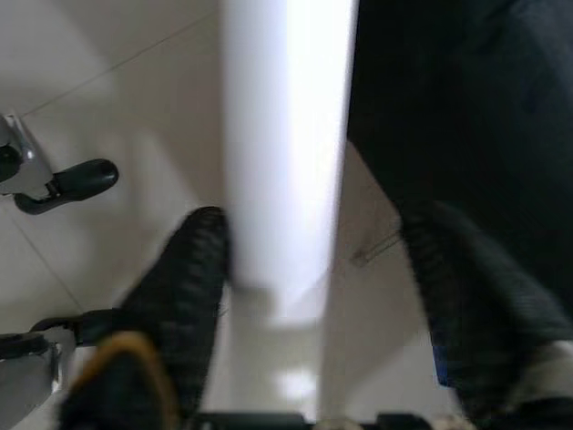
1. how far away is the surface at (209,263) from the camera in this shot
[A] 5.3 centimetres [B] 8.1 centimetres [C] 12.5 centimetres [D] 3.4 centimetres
B
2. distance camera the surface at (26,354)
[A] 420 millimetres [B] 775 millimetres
A
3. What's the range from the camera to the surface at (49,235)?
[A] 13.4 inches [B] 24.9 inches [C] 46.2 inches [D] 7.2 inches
B
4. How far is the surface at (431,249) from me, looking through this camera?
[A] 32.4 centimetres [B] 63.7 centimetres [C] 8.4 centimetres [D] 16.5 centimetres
C
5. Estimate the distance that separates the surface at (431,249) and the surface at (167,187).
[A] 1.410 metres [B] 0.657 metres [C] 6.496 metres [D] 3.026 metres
B
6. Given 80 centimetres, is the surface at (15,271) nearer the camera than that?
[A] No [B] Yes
B
